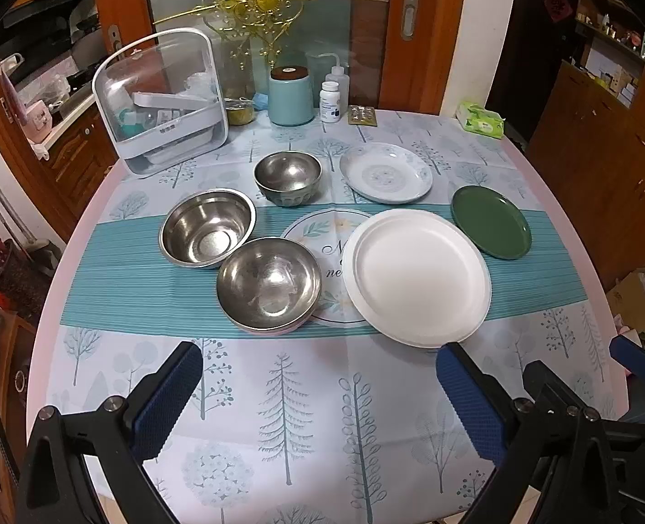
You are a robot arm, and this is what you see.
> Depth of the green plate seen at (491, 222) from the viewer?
Around 46 centimeters
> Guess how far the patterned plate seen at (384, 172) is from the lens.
Around 51 centimeters
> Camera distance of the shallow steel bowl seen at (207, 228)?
Around 42 centimeters
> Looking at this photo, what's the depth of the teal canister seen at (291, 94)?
Around 55 centimeters
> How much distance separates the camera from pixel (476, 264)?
Around 39 centimeters
